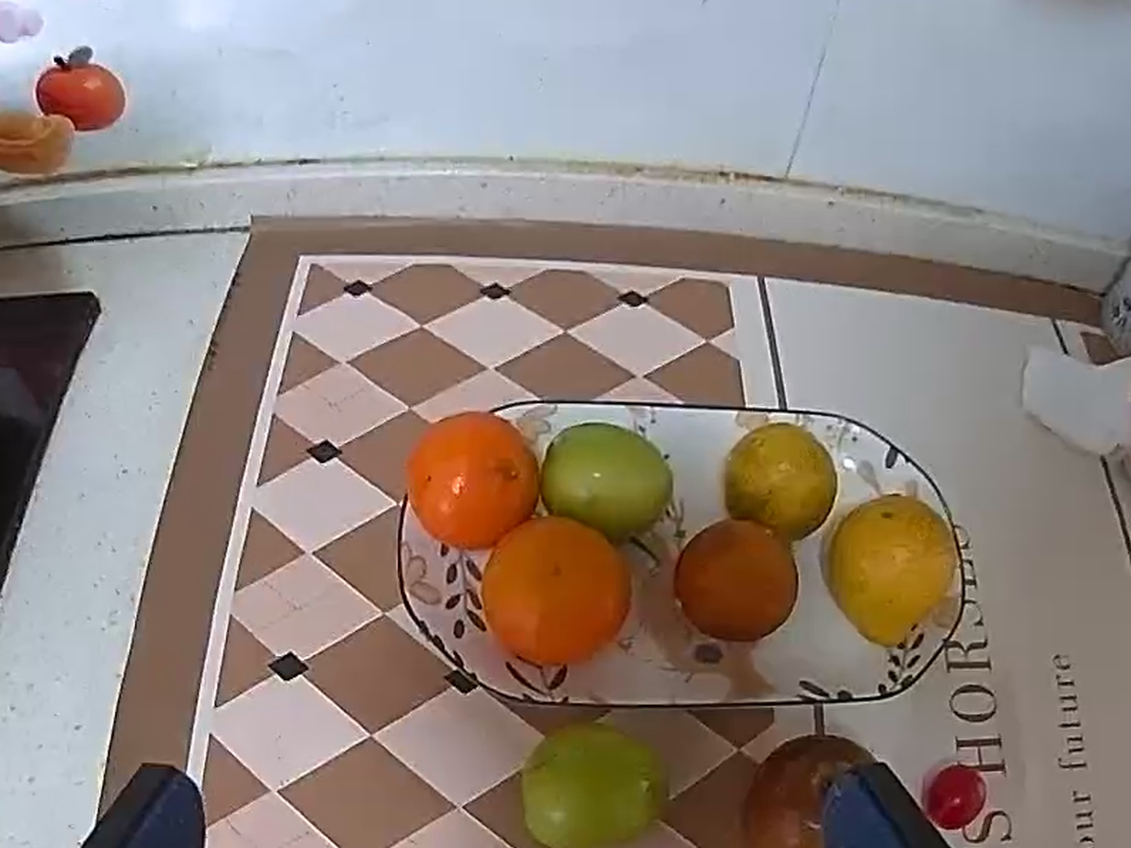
Prompt: In pixel coordinates with the origin at the top-left and y increasing downward, which has the smaller y value: the large green fruit at (x=593, y=784) or the glossy round orange at (x=554, y=585)?
Response: The glossy round orange

Prompt: Which way must the camera pan, right or left, for the plate at (x=814, y=656) to arrive at the middle of the frame?
Response: Right

